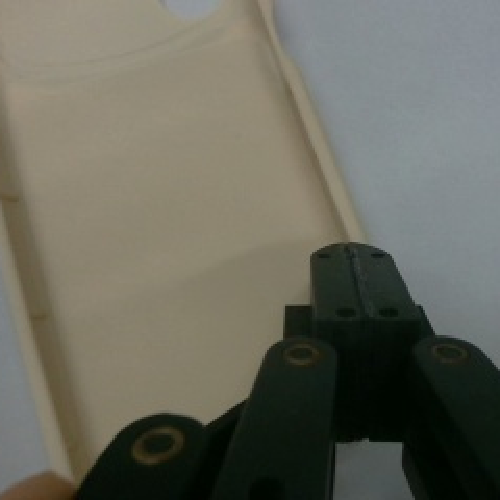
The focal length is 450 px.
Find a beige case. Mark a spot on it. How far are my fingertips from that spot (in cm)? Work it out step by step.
Where the fingertips would meet: at (348, 280), depth ≈ 11.4 cm
Beige case: at (167, 196), depth ≈ 11.6 cm
Forward = object depth - fingertip depth = 11.6 - 11.4 = 0.2 cm
Right of the fingertips ≈ -4.6 cm
Down from the fingertips ≈ -2.1 cm
Total distance = √(forward² + right² + down²) = √(0.2² + (-4.6)² + (-2.1)²) = 5.1 cm
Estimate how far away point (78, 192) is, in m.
0.116
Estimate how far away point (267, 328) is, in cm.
10.8
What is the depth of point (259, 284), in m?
0.111
